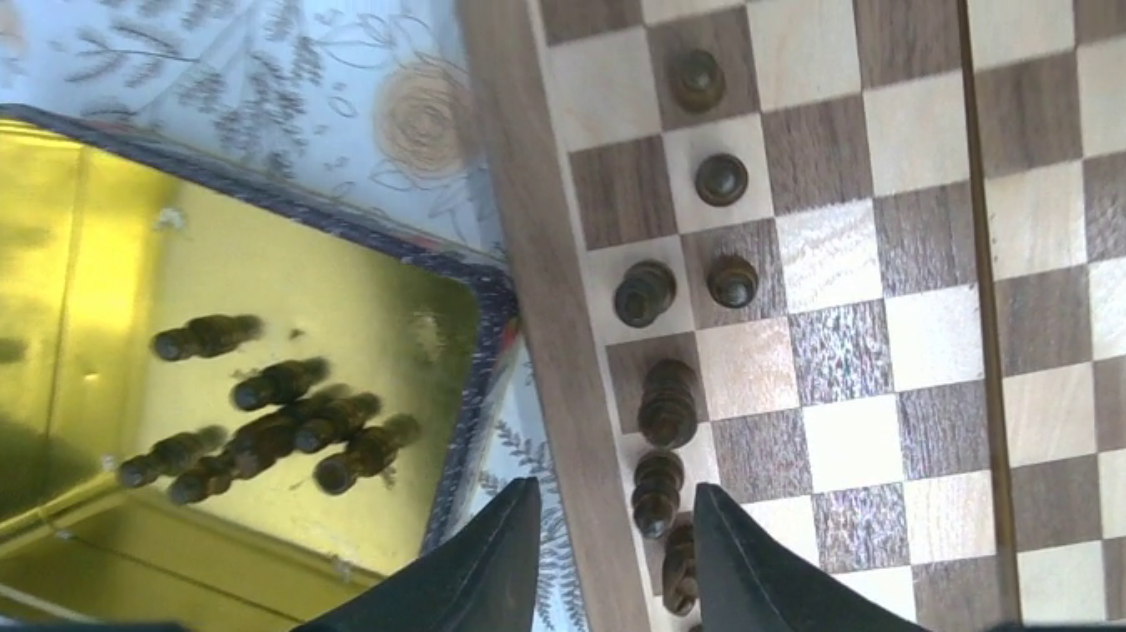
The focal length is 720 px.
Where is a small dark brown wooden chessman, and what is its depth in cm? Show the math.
Pixel: (212, 336)
Endpoints: (151, 342), (259, 331)
Apparent span = sqrt((259 - 151)**2 + (342 - 331)**2) = 109 px
Real span ~ 3.6 cm
Distance = focal length * real span / apparent span = 720 * 3.6 / 109 = 23.8 cm
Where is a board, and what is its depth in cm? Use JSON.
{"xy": [1120, 115], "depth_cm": 20.4}
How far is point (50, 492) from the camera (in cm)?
29.1
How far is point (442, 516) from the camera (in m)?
0.232
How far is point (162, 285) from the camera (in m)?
0.265
